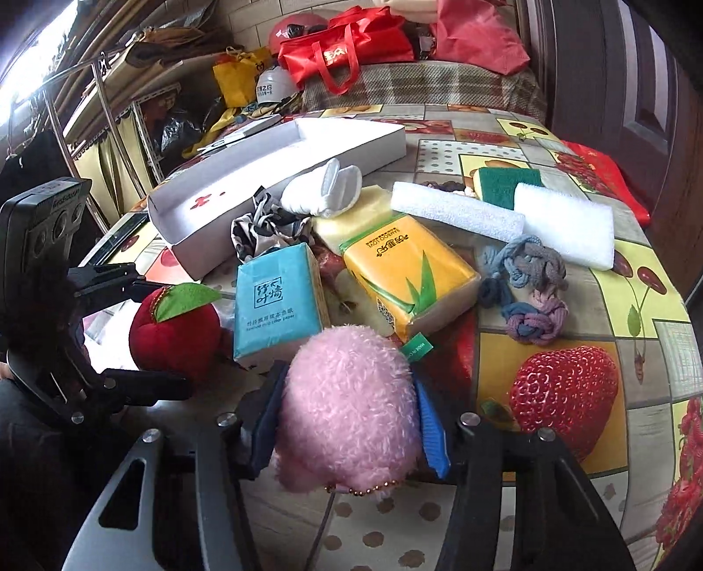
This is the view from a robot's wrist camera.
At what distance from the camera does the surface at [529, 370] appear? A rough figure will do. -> about 12 cm
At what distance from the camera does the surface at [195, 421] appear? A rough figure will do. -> about 13 cm
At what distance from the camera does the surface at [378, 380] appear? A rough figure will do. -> about 9 cm
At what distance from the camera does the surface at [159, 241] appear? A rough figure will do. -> about 28 cm
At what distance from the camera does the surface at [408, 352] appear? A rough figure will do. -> about 12 cm
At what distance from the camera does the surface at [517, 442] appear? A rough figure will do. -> about 6 cm
